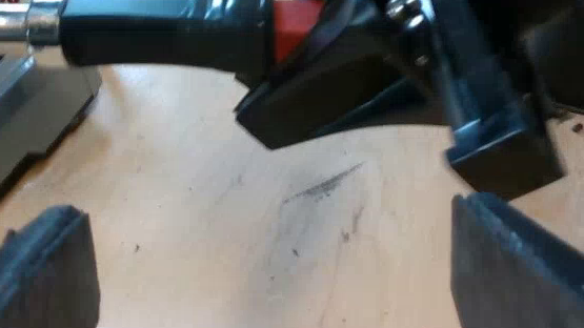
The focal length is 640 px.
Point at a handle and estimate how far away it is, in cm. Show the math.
Location: (219, 28)
Edge pixels: (59, 31), (273, 31)
Size in the image = 273 - 59 = 214 px
Actual size ~ 7.4 cm
Depth = focal length * actual size / size in the image = 640 * 7.4 / 214 = 22.1 cm
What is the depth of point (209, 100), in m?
0.437
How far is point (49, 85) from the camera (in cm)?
36.3
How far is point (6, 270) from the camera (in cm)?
9.0
